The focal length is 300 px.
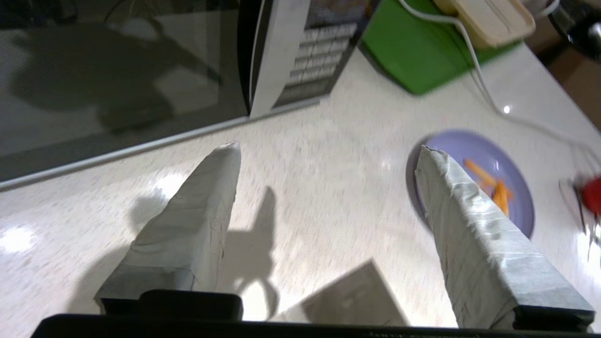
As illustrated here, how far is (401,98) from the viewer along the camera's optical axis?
469mm

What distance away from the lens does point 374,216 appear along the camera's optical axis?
388 mm

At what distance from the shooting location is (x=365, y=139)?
0.427 meters

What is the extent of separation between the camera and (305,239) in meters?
0.355

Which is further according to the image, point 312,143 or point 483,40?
point 483,40

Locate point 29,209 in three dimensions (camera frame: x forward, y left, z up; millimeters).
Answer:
(299, 269, -39)

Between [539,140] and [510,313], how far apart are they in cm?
59.8

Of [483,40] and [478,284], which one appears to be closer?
[478,284]

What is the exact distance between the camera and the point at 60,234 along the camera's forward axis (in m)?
0.298

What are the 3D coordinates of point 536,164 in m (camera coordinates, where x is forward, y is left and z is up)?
(0.510, -0.401, 0.010)

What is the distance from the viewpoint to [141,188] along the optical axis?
0.332m

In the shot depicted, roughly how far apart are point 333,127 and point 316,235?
151mm

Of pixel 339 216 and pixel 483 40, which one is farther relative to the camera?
pixel 483 40

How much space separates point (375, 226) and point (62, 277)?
337mm

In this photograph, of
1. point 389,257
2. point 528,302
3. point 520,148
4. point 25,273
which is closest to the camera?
point 528,302

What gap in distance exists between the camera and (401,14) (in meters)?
0.542

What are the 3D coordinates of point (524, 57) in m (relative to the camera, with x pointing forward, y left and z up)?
(0.596, -0.446, 0.223)

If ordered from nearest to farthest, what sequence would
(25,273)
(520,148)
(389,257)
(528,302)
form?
(528,302)
(25,273)
(389,257)
(520,148)

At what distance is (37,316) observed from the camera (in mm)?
269

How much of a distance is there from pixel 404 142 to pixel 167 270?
0.418 metres

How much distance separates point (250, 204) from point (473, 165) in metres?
0.348

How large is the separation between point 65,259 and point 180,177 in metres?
0.131

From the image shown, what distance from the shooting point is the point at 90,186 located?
0.321 m
